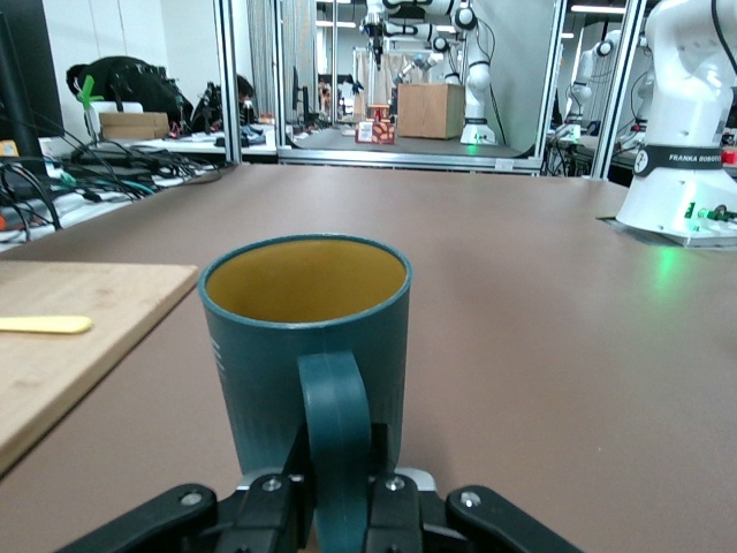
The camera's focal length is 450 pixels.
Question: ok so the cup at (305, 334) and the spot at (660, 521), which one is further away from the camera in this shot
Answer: The spot at (660, 521)

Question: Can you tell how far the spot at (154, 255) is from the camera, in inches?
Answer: 23.2 in

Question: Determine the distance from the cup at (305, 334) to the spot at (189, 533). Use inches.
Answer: 2.3 in

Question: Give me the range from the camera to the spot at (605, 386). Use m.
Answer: 0.337 m

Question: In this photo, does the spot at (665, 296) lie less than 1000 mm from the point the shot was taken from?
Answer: Yes

